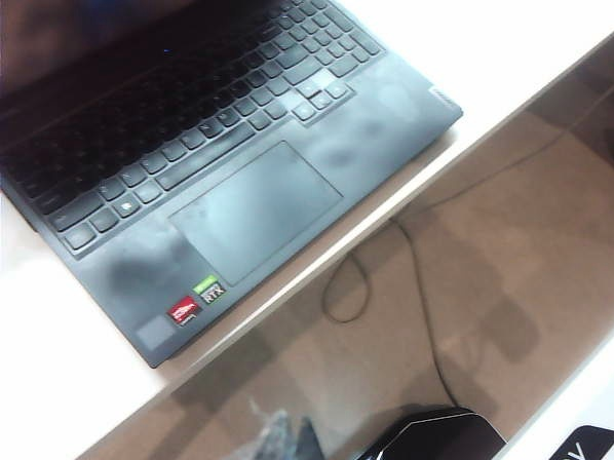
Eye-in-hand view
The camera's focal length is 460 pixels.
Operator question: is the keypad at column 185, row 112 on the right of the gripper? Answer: no
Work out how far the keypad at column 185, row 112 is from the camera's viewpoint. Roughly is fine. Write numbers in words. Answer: sixteen inches
